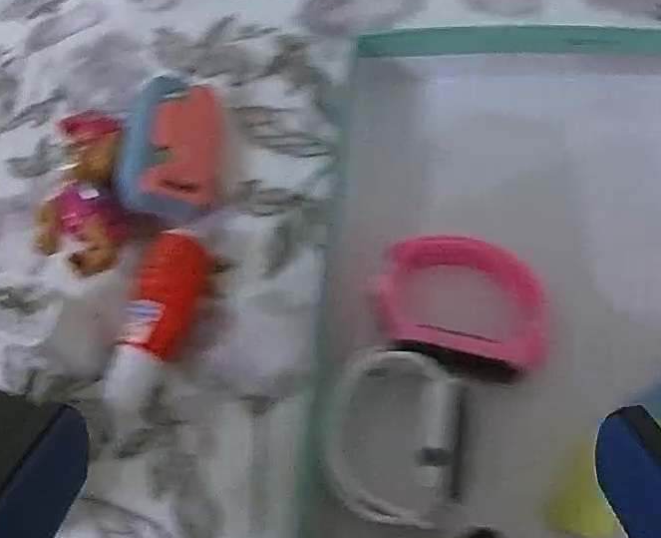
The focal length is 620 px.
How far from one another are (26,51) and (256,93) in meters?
0.198

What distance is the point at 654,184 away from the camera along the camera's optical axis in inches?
9.23

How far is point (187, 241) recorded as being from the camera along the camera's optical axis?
245 millimetres

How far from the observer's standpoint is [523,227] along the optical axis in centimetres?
23.8

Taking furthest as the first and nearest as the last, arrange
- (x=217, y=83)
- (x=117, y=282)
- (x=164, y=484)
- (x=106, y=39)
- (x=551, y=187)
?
(x=106, y=39)
(x=217, y=83)
(x=117, y=282)
(x=551, y=187)
(x=164, y=484)

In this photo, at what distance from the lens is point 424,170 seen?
25.9cm

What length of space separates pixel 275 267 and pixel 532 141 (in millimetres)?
125

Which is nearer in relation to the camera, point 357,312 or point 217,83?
point 357,312

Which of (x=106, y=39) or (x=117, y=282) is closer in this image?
(x=117, y=282)

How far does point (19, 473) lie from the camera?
0.280 ft

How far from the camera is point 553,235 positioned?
23.3 cm

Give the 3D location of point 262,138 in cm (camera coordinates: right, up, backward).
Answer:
(-3.3, 6.2, -28.9)

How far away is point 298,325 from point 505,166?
0.110m

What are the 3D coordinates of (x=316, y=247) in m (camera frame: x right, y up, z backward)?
(-0.006, 0.009, -0.256)

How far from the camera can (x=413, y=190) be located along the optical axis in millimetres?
256

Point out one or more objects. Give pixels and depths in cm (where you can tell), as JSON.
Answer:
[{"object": "white ring", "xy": [396, 441]}, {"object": "pink ring", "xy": [466, 303]}, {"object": "red tube", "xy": [161, 311], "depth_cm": 23.3}]

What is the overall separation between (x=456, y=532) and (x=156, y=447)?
0.116m

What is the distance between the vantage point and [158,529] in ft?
0.689
